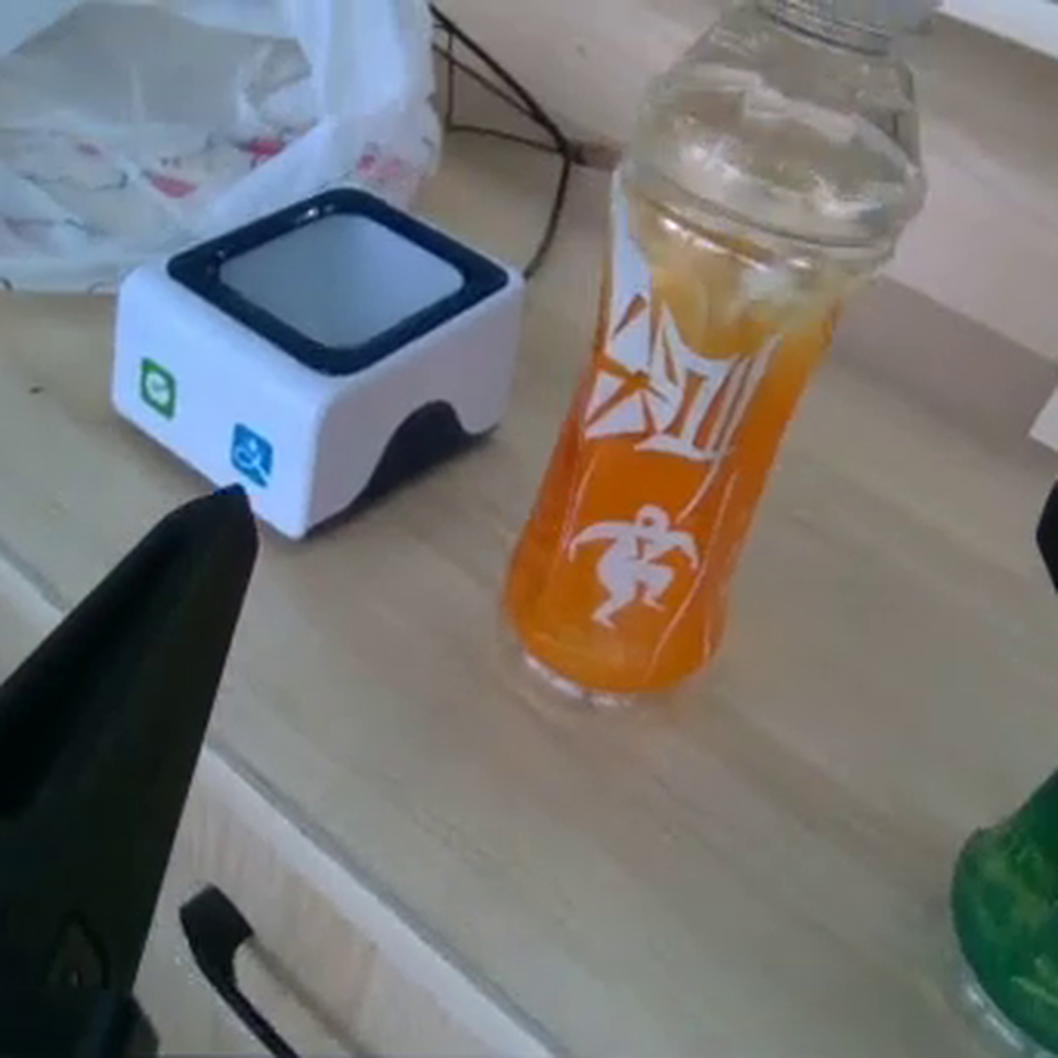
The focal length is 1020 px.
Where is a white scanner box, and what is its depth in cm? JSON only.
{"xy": [313, 335], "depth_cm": 33.8}
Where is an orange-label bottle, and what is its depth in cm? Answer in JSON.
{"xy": [719, 310], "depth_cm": 22.2}
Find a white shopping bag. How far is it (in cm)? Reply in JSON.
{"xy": [10, 143], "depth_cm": 51.0}
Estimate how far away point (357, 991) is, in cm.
29.0
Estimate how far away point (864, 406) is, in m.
0.493
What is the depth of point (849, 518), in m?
0.422
